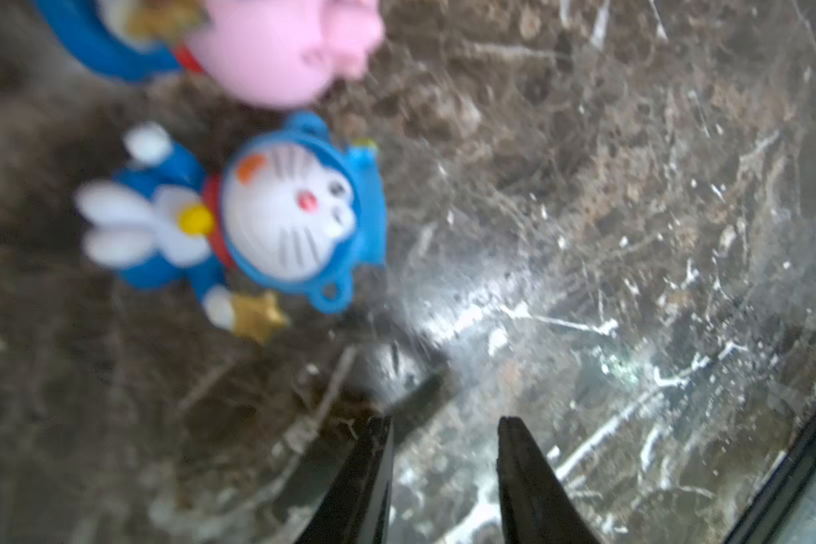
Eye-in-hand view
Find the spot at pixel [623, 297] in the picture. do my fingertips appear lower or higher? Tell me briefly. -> The fingertips are lower in the picture.
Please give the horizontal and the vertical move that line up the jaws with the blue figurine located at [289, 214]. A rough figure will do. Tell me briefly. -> Just 3 cm left and 7 cm up.
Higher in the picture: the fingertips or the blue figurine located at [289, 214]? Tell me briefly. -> The blue figurine located at [289, 214] is higher in the picture.
